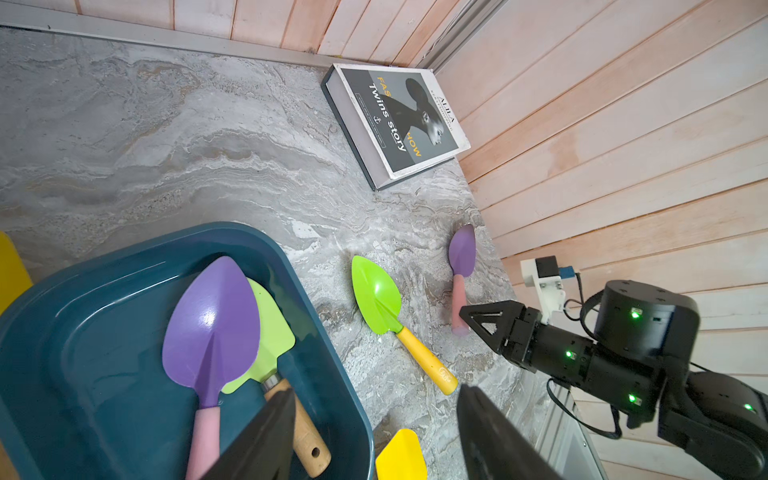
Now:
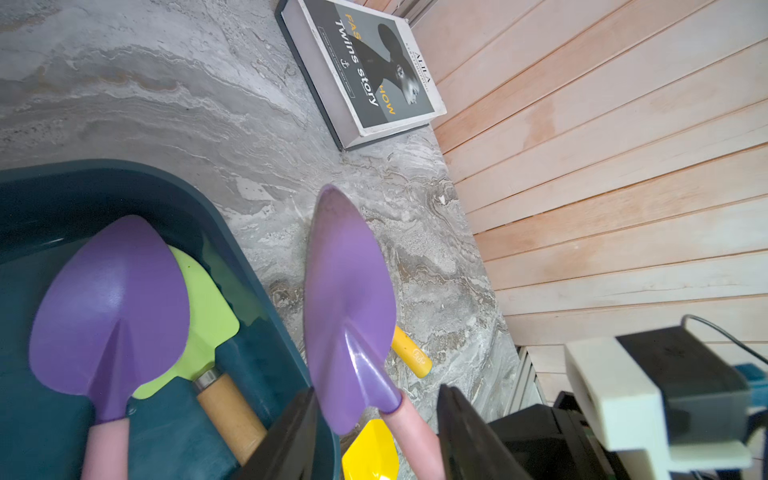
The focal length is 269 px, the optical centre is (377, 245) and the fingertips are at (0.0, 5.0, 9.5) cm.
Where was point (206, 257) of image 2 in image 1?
[272, 286]
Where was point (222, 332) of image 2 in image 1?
[282, 345]
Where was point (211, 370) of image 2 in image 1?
[274, 375]
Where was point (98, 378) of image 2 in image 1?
[200, 375]
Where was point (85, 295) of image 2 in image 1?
[195, 315]
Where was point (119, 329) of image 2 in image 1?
[214, 339]
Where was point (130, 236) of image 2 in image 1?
[222, 271]
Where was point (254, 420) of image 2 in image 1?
[306, 417]
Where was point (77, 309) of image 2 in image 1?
[189, 324]
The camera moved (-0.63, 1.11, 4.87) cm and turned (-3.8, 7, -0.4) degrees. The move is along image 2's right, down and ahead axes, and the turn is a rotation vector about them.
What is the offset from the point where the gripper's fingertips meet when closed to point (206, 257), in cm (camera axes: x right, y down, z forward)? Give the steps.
Match in image 1: (272, 286)
Lens distortion: small
Corrected for the turn = (272, 286) rotated by (3.8, -7, 0.4) degrees = (233, 269)
Disparity in x = 233 - 206 = 27 px
Pixels from centre = 233 - 377 = -144 px
Depth = (focal length × move right - pixels from centre × move ahead) / disparity = (269 × (-0.63) - (-144) × 4.87) / 27 = (-169.47 - (-701.28)) / 27 = 531.81 / 27 = 19.7 cm
Right of the camera = (x - centre x) × depth / focal length = (206 - 377) × 19.7 / 269 = -12.5 cm
Down from the camera = (y - centre y) × depth / focal length = (257 - 245) × 19.7 / 269 = 0.9 cm
Offset = (right, down, depth) - fingertips = (-12.5, 0.9, 19.7) - (0.0, 5.0, 9.5) = (-12.5, -4.1, 10.2) cm
Between the fingers? no
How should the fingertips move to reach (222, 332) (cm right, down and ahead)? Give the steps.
Match in image 1: (282, 345)
Lens distortion: small
Corrected for the turn = (282, 345) rotated by (3.8, -7, 0.4) degrees = (245, 329)
Disparity in x = 245 - 222 = 23 px
Pixels from centre = 245 - 377 = -132 px
Depth = (focal length × move right - pixels from centre × move ahead) / disparity = (269 × (-0.63) - (-132) × 4.87) / 23 = (-169.47 - (-642.84)) / 23 = 473.37 / 23 = 20.6 cm
Right of the camera ≈ -11.8 cm
Down from the camera ≈ 6.2 cm
Offset = (right, down, depth) - fingertips = (-11.8, 6.2, 20.6) - (0.0, 5.0, 9.5) = (-11.8, 1.2, 11.1) cm
Between the fingers? no
